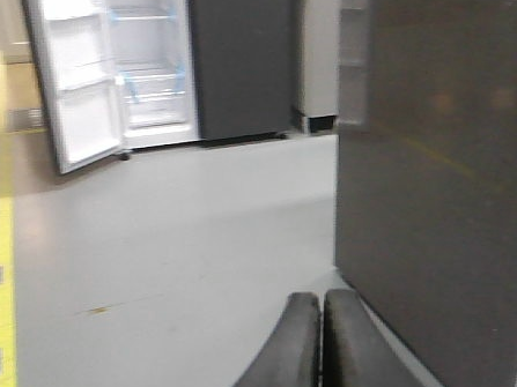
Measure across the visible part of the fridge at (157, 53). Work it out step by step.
Actual size: about 115.6 cm
Endpoints: (35, 57), (287, 50)
Apparent size = sqrt((287 - 35)^2 + (57 - 50)^2) = 252 px
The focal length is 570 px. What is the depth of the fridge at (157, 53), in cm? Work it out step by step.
Depth = focal length * actual size / apparent size = 570 * 115.6 / 252 = 261.5 cm
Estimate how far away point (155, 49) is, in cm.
310.4
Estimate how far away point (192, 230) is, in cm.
208.9
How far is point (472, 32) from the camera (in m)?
1.10
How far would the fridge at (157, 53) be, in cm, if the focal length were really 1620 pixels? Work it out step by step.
Depth = focal length * actual size / apparent size = 1620 * 115.6 / 252 = 743.1 cm
